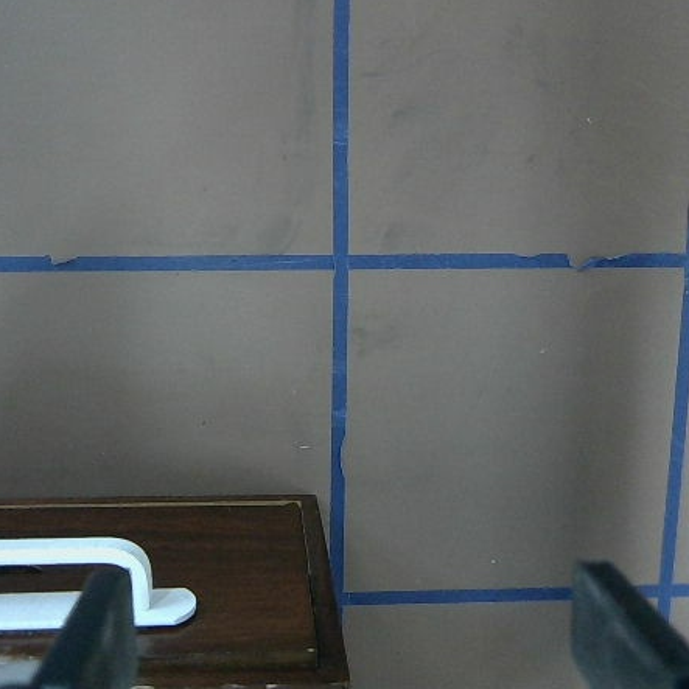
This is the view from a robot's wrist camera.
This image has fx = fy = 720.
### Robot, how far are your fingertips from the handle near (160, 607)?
0.206 m

